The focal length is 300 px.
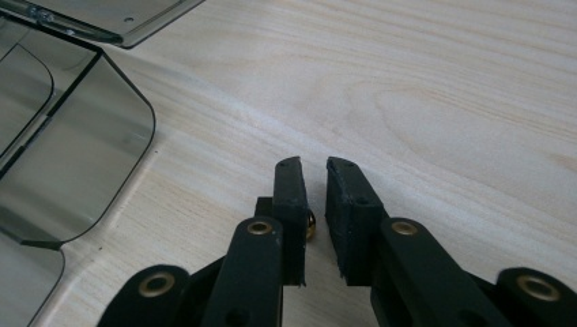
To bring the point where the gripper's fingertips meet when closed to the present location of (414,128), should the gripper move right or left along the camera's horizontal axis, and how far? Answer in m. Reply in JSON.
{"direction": "right", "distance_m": 0.042}

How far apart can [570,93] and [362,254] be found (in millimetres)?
117

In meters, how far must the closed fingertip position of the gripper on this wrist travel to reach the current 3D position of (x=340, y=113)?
0.03

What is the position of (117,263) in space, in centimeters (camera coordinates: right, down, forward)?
(-6.4, 3.8, 11.0)

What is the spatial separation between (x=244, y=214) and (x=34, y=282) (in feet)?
0.27

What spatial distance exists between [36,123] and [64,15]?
2.51 inches

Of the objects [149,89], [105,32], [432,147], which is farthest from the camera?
[149,89]

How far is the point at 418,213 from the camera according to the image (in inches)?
4.21

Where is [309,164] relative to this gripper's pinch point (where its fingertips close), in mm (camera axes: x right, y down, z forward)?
(0, -6, 6)

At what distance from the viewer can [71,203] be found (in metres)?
0.12

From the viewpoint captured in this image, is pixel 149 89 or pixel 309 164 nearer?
pixel 309 164

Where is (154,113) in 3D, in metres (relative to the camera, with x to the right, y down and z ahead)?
(-0.060, -0.022, 0.132)

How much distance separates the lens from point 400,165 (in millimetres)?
114

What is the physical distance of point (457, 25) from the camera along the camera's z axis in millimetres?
136

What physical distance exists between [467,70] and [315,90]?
66 millimetres

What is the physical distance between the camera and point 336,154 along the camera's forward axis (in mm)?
119

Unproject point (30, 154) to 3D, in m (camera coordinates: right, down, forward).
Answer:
(-0.114, -0.004, 0.130)

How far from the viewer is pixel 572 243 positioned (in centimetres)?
9.9

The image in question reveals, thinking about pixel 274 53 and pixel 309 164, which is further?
pixel 274 53

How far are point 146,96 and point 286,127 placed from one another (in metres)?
0.07

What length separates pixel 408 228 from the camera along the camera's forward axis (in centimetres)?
6.9

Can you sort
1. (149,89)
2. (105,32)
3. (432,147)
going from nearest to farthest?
(105,32) → (432,147) → (149,89)

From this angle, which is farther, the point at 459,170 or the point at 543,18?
the point at 543,18

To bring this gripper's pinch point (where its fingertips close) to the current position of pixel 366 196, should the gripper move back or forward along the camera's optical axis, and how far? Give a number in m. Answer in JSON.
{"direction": "back", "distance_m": 0.039}

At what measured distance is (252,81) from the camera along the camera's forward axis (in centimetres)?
13.5

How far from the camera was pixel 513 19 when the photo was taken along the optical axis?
13.5 cm

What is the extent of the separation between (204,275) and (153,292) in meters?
0.01
